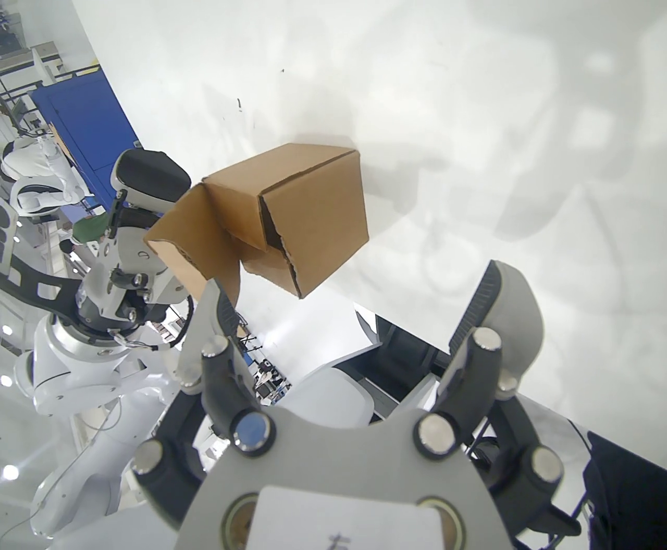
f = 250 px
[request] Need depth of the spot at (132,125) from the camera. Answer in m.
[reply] 0.488
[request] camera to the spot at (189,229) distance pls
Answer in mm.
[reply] 152
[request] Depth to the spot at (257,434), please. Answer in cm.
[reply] 5.4
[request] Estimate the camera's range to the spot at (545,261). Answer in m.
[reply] 0.134
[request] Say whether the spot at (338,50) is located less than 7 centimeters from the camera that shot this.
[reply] Nope.
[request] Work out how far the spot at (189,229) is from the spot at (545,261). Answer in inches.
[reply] 8.1
